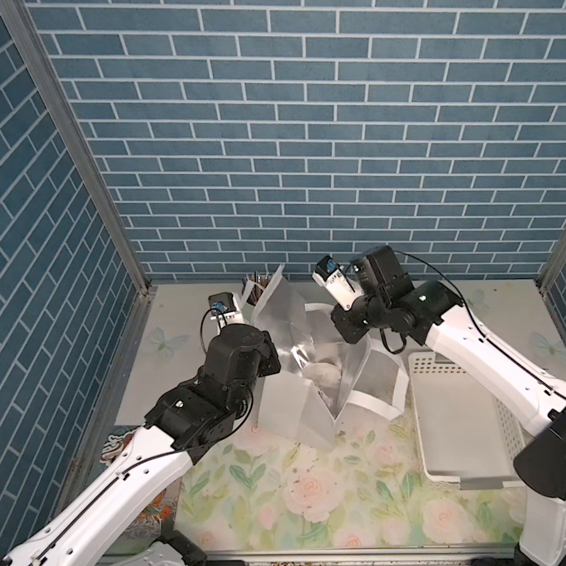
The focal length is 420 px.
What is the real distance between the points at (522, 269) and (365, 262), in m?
0.81
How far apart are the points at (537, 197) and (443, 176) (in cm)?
25.8
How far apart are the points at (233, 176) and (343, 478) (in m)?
0.73
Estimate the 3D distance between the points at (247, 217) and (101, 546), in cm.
83.7
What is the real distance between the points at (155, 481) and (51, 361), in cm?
55.4
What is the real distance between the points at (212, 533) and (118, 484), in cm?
43.3
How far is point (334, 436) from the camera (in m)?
0.91
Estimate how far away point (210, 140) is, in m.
0.95
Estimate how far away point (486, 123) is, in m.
0.92
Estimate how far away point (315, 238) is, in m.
1.16
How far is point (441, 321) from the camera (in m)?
0.55
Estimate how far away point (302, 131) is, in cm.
93.0
